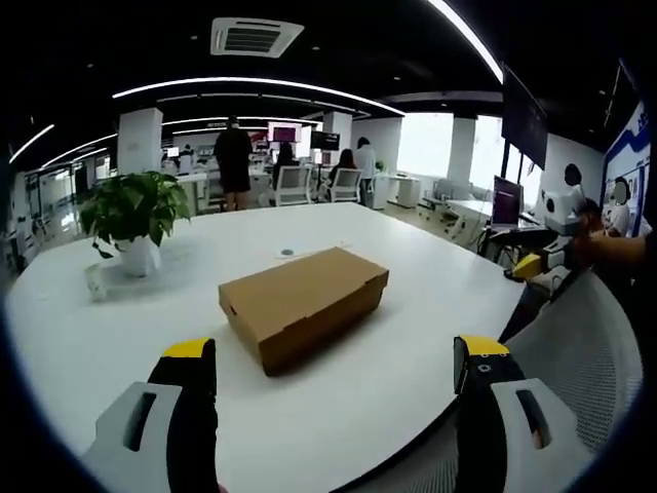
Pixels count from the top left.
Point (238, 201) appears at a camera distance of 2.7 m.
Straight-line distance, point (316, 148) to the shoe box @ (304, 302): 4.0 m.
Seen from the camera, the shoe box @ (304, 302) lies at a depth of 0.3 m.
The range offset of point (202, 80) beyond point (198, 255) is 1.8 m.
